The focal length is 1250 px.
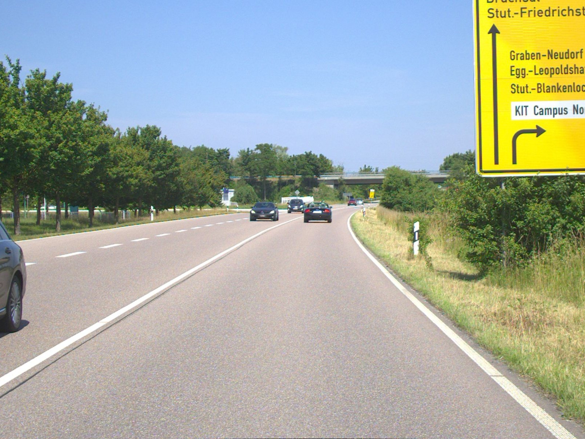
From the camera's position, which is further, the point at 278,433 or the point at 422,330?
the point at 422,330

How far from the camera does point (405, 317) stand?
16115mm

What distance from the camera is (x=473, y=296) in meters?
17.8

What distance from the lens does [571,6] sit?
74.1ft

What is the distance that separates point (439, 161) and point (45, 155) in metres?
35.9

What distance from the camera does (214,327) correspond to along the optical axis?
1457 centimetres

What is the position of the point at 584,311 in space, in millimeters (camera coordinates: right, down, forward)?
(3616, 1127, 15476)

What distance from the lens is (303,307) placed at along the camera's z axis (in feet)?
56.9

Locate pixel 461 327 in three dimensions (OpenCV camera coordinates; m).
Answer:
(2.01, 1.28, 14.89)

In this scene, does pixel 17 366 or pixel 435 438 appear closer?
pixel 435 438

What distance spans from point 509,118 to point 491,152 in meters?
0.69

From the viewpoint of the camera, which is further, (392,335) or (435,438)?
(392,335)

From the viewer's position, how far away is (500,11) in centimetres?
2264

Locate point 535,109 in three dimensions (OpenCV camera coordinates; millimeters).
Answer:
(4407, -1977, 22654)

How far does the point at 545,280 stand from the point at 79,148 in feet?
149

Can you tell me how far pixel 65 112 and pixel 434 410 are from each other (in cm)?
5734

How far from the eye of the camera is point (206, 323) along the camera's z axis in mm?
15063

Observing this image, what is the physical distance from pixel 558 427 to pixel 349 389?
2.09 metres

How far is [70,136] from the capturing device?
210ft

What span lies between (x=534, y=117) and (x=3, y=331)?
1196 cm

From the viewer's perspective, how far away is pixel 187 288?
811 inches

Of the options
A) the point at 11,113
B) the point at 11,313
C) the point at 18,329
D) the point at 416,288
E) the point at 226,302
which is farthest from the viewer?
the point at 11,113

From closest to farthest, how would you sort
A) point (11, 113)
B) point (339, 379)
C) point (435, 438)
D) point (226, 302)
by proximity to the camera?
point (435, 438) → point (339, 379) → point (226, 302) → point (11, 113)
